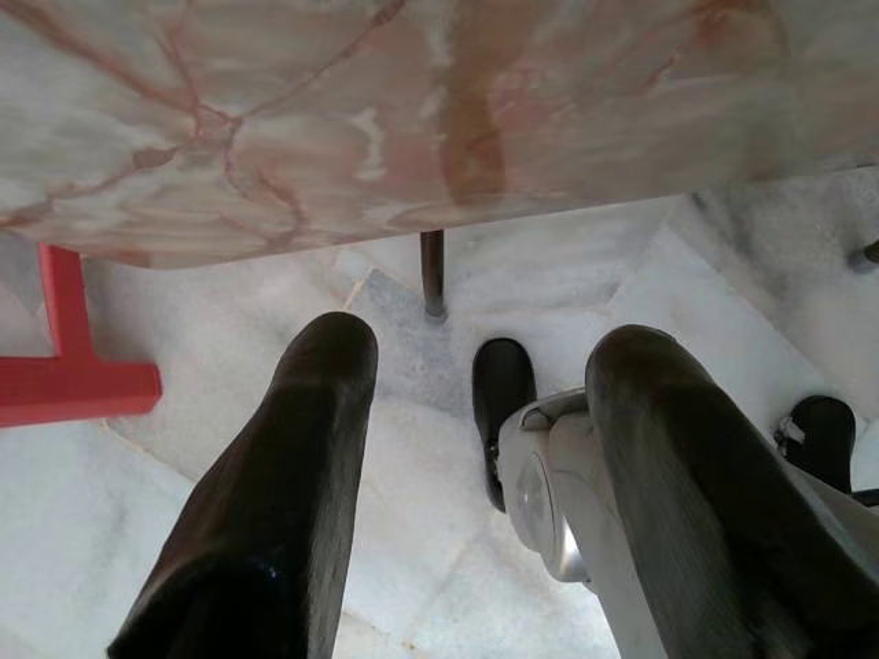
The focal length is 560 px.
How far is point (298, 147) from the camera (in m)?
0.214
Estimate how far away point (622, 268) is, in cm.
64.0
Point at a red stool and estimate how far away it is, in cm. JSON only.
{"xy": [69, 385], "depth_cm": 55.2}
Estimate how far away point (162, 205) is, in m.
0.259
